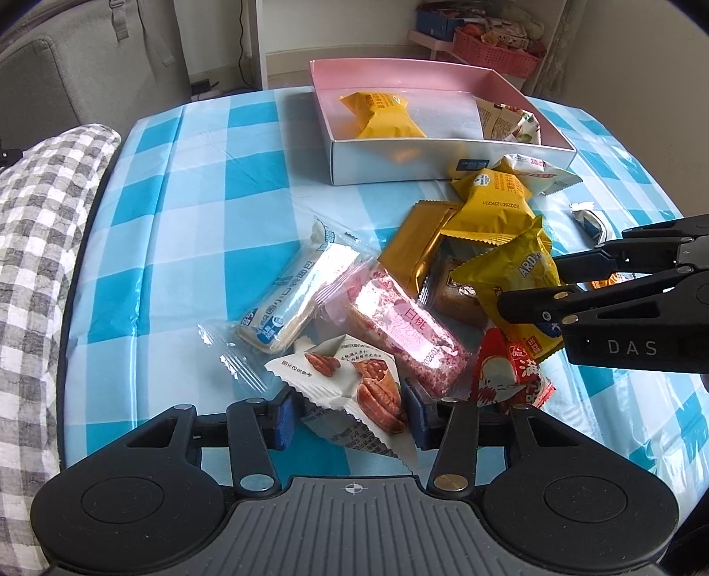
Find the distance between the surface at x=417, y=228 and the camera. Reply in plain English.
From where the picture was taken, the surface at x=417, y=228 is about 23.8cm away.
camera to the surface at x=309, y=59 distance pls
Reply in plain English.
From the viewpoint of this photo, the surface at x=309, y=59 is 101.2cm away.
Where along the depth axis is the surface at x=446, y=281, counting from the camera? Reply in plain English.
The estimated depth of the surface at x=446, y=281 from the camera is 20.7cm.
Estimate the camera's range to the surface at x=308, y=188. Reply in plain English.
The scene depth at the surface at x=308, y=188 is 26.3cm.
Depth estimate for the surface at x=451, y=247, please. Reply in plain English.
The estimated depth of the surface at x=451, y=247 from the camera is 21.8cm.
Range to the surface at x=469, y=317? Reply in plain English.
From the lens, the surface at x=469, y=317 is about 20.7cm away.
